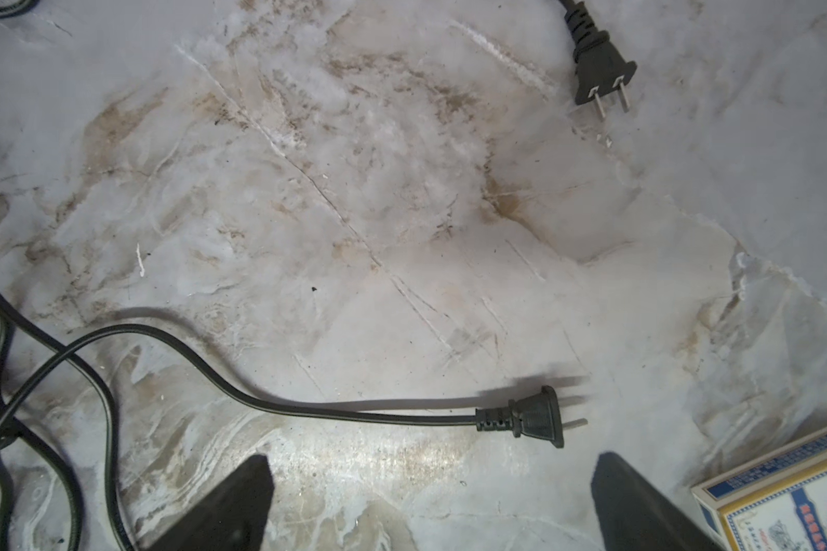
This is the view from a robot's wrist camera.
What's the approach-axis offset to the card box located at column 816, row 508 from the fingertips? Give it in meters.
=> ~0.048 m
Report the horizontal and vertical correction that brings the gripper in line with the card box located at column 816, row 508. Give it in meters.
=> 0.194 m right, 0.091 m down
